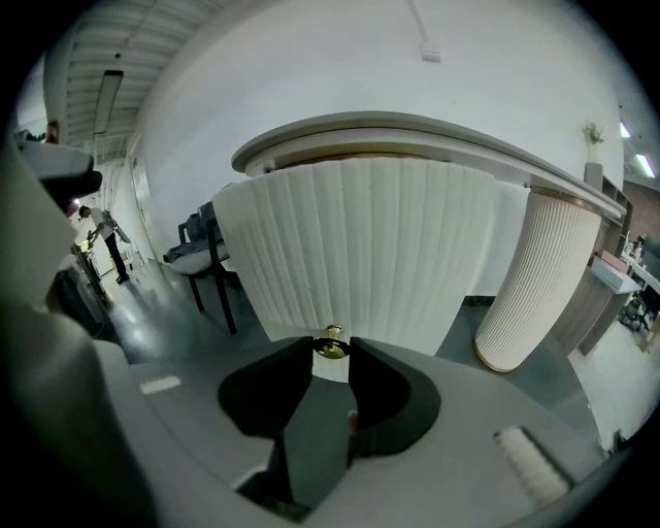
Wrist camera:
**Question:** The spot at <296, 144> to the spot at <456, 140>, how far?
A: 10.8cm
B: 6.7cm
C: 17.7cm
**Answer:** C: 17.7cm

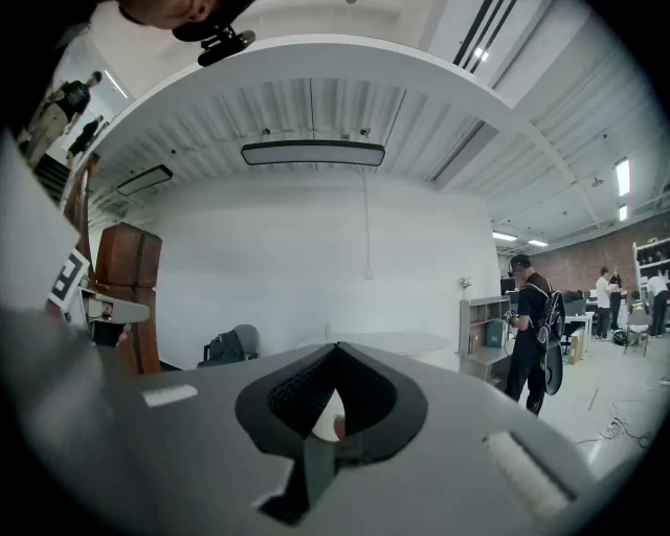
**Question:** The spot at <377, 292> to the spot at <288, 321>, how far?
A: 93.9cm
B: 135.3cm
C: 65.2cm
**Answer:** A: 93.9cm

